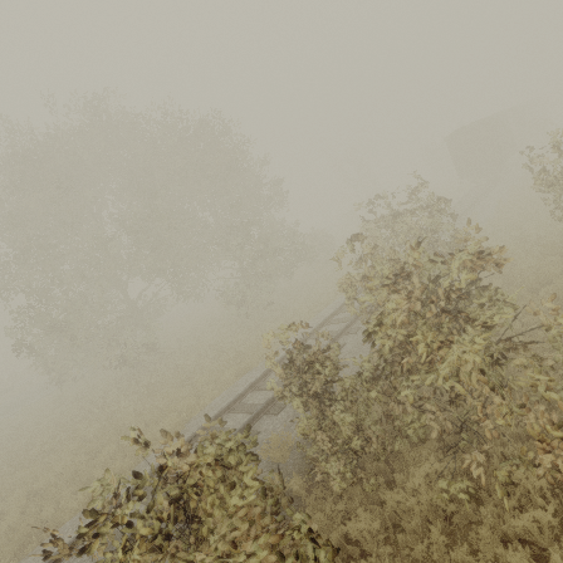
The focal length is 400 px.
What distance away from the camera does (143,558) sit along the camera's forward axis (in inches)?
174

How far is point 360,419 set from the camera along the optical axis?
24.2 ft

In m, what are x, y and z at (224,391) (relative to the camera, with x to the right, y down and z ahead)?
(-1.91, 3.69, 14.00)

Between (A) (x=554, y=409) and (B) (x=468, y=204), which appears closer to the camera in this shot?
(A) (x=554, y=409)

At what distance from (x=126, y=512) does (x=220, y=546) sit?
3.51 ft

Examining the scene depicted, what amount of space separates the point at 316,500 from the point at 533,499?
11.7 feet

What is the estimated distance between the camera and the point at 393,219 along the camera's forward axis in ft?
43.4

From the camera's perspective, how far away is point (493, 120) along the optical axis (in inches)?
1200

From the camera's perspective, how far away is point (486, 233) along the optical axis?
19.1 meters

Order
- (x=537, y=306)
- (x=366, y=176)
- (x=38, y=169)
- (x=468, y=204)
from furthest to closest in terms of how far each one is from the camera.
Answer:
(x=366, y=176) → (x=468, y=204) → (x=38, y=169) → (x=537, y=306)

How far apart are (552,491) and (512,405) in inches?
66.6

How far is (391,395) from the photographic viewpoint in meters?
7.79

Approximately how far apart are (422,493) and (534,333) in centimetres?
580

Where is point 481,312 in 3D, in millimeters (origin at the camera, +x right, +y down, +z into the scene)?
(3131, 468, 6164)

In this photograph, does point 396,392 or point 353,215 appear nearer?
point 396,392

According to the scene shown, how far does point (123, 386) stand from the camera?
20.9 m

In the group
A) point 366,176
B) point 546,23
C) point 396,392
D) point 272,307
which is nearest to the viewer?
point 396,392

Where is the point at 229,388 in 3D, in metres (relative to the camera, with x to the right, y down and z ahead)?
(-1.74, 3.60, 13.98)

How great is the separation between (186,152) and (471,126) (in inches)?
862

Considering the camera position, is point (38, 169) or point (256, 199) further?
point (256, 199)

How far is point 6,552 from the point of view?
419 inches

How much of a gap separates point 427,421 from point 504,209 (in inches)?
787
